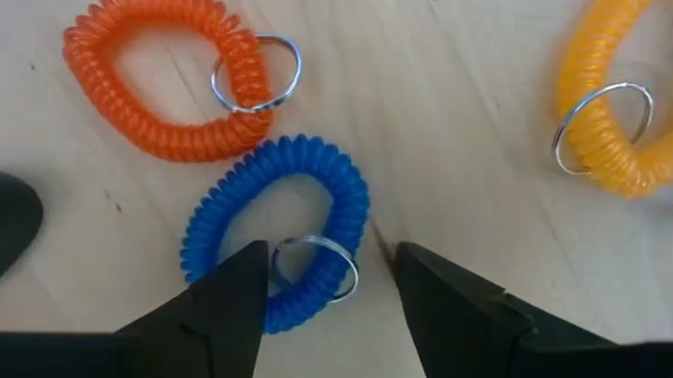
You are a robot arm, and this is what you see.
Horizontally in the image, is the blue coil at pixel (279, 159) on the left or the right of the orange coil at pixel (155, 4)?
a. left
b. right
b
Which direction on screen, down or up, brings the orange coil at pixel (155, 4) to the blue coil at pixel (279, 159)?
a. down
b. up
a
